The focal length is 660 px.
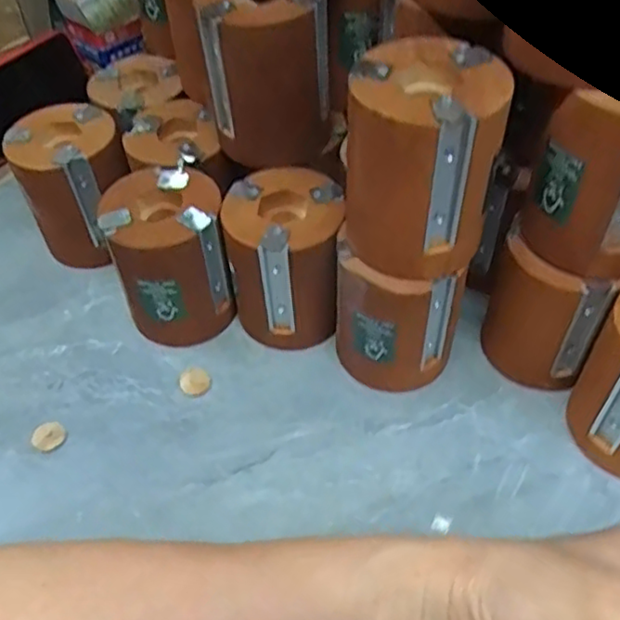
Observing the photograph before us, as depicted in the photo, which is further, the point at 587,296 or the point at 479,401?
the point at 479,401

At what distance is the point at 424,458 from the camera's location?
15.88 inches

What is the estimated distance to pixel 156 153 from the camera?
17.76 inches

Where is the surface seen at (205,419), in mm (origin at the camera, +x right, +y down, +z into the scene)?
(-68, 71, 426)

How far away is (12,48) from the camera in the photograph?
1.869 feet

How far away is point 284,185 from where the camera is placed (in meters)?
0.41

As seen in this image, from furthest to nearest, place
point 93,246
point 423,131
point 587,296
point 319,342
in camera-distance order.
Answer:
1. point 93,246
2. point 319,342
3. point 587,296
4. point 423,131

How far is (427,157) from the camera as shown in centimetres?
30.2

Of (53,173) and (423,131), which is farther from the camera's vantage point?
(53,173)

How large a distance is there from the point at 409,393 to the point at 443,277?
0.325 feet

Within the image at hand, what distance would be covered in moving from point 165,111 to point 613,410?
1.148 feet

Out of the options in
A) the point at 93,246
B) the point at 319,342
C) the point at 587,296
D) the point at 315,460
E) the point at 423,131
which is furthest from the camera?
the point at 93,246

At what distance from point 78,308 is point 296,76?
23.4cm

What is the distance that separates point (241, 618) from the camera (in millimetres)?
222

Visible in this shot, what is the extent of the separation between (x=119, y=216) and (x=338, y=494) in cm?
21.3

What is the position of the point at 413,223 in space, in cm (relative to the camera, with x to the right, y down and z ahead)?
(5.3, -4.4, 33.4)

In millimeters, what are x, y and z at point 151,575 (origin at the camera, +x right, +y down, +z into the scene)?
(-55, 92, 227)

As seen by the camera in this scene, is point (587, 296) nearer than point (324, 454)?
Yes

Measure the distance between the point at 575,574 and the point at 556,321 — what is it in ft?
0.64

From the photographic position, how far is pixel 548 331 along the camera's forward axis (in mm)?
383

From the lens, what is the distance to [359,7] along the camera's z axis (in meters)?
0.40

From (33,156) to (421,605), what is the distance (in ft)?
1.25

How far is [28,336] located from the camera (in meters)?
0.47
